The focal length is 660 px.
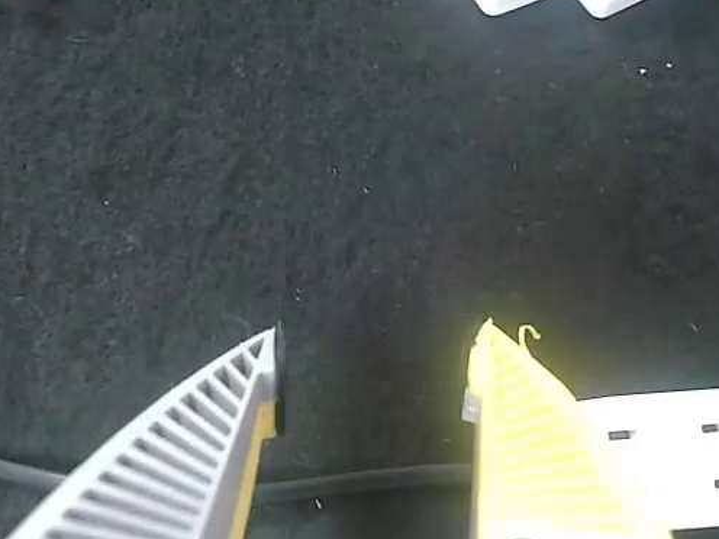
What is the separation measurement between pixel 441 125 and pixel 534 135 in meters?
0.027

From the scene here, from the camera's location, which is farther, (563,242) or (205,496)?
(563,242)

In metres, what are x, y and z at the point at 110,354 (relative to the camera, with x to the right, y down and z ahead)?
(-0.061, 0.021, 0.162)

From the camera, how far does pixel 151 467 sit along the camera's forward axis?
0.089 meters

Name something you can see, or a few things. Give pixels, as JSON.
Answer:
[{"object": "black cable", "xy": [352, 486]}]

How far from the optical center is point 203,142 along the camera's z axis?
18.4 centimetres

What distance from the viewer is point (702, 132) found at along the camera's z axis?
198 millimetres

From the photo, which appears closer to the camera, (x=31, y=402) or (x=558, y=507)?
(x=558, y=507)

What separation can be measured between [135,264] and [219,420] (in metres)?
0.082

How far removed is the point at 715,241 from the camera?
7.34 inches

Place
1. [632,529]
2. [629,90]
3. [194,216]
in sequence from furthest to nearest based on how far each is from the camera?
[629,90], [194,216], [632,529]

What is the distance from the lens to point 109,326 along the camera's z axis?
0.540 feet

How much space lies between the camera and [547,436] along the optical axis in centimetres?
9.7

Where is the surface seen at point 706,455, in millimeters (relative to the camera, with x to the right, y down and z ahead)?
(78, 42, 151)

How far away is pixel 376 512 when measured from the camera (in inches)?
6.14

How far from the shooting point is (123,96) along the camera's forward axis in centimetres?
18.7

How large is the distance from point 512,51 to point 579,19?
0.085ft
